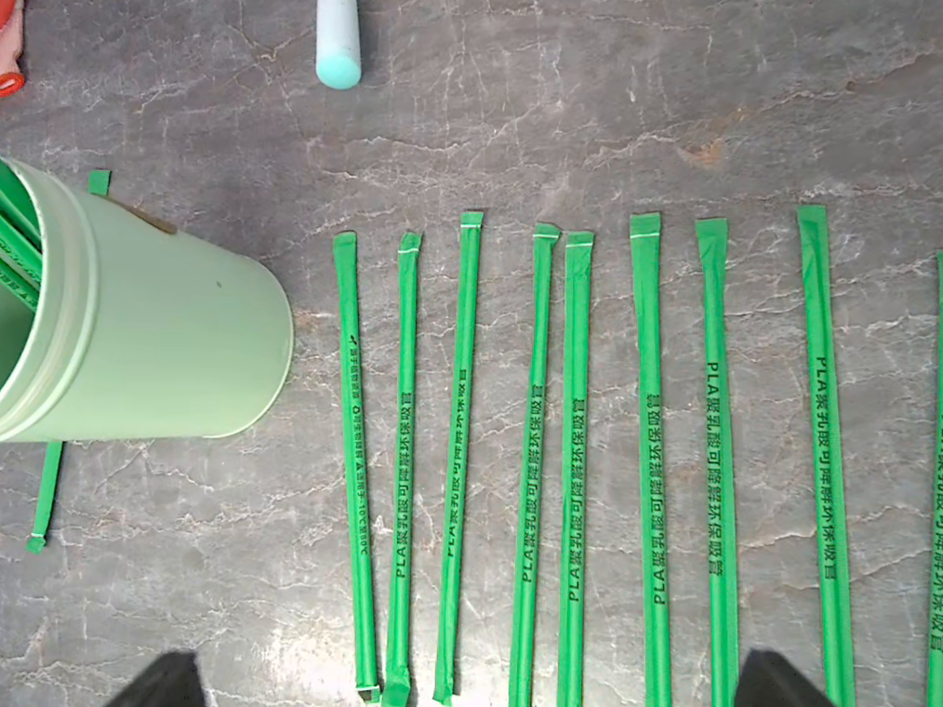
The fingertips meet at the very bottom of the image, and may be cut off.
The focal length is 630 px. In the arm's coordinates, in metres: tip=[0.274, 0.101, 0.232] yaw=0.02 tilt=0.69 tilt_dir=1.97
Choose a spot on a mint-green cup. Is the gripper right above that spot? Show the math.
Mint-green cup: at (151, 351)
Spot straight below the gripper: (597, 531)
Offset right in the image ≈ -0.186 m
Offset up in the image ≈ 0.075 m
Image right, in the arm's axes = (cos(yaw), sin(yaw)) = (cos(0.02), sin(0.02)) = (1.000, 0.020)
Image up, in the arm's axes = (-sin(yaw), cos(yaw)) = (-0.020, 1.000)
Move = offset right × image right + offset up × image up = -0.186 × (1.000, 0.020) + 0.075 × (-0.020, 1.000) = (-0.188, 0.071) m
New position = tip + move = (0.274, 0.101) + (-0.188, 0.071) = (0.086, 0.172) m
Length of the move = √((-0.188)² + 0.071²) = 0.201 m
Lined up (within 0.02 m)? 0.201 ≥ 0.02, so no
